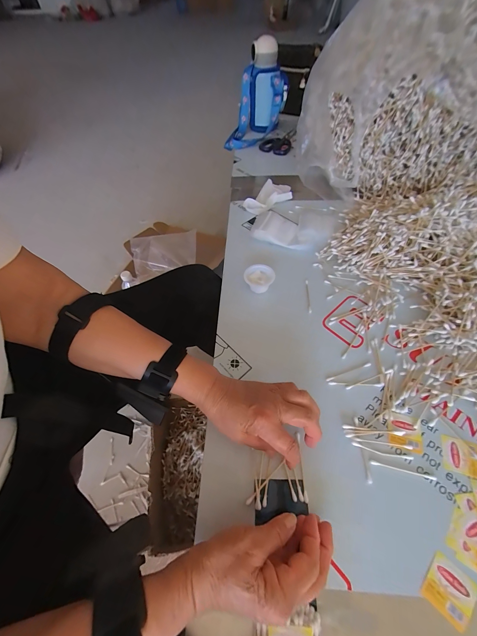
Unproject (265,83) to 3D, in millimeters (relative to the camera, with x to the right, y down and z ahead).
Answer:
(78, -678, 735)

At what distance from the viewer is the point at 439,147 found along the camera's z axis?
1.696ft

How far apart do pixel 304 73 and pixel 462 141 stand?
541 mm

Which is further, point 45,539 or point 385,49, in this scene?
point 385,49

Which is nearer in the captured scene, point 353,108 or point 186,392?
point 186,392

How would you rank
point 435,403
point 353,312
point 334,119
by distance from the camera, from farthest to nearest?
1. point 334,119
2. point 353,312
3. point 435,403

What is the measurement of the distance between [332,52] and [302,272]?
1.505 ft

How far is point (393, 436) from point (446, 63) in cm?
64.5

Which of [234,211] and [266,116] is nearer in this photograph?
[234,211]

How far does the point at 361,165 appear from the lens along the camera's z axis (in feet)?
1.770

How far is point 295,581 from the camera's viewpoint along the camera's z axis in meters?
0.207

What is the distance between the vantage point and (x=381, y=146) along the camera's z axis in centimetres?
52.9

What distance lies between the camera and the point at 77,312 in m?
0.262

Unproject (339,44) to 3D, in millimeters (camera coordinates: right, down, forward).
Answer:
(199, -541, 502)

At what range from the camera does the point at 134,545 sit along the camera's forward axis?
0.766 feet

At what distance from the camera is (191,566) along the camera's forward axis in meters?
0.211

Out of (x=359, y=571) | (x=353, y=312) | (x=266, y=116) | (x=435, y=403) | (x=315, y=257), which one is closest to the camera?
(x=359, y=571)

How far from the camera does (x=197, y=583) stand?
0.203 meters

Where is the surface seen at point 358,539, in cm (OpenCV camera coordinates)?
(13.0, 24.0, 27.4)

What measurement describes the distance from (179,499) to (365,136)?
2.991ft

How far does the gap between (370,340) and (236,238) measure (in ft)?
1.161

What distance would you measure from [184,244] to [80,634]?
39.83 inches

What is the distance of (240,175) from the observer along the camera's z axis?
71.3 cm
